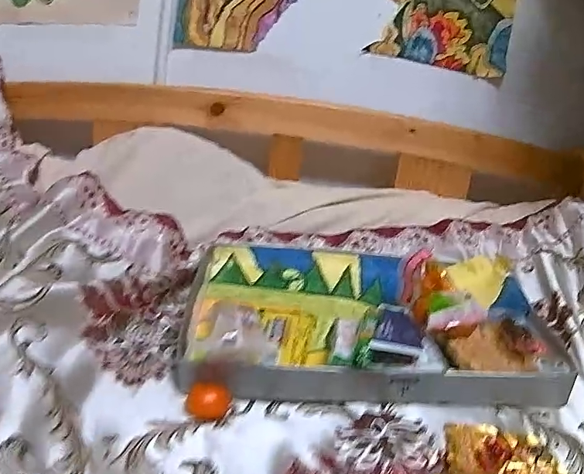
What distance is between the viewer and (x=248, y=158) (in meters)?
0.834

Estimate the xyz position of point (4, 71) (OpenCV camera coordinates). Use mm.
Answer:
(-447, -284, 815)

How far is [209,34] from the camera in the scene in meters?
0.835

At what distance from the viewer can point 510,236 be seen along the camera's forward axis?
761 millimetres

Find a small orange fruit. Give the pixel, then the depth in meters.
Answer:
(208,398), 0.421 meters

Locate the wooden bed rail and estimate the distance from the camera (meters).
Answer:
(231, 107), 0.811 meters

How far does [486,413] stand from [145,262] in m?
0.392

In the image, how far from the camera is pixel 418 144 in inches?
33.23

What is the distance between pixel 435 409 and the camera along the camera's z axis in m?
0.445

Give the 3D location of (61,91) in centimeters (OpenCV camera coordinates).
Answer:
(-33.0, -22.5, 78.3)

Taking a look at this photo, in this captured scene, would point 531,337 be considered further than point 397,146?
No

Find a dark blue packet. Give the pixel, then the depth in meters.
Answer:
(394, 335), 0.483 meters

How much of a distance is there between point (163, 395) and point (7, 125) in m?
0.475

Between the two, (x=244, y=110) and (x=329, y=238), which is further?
(x=244, y=110)

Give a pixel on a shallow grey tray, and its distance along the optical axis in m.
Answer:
(386, 386), 0.448 m

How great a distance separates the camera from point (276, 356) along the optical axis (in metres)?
0.488

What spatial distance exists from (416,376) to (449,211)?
39.8 cm

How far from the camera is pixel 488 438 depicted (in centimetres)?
40.7

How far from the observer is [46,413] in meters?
0.355

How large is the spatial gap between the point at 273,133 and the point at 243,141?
1.76 inches

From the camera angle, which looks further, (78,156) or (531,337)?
(78,156)
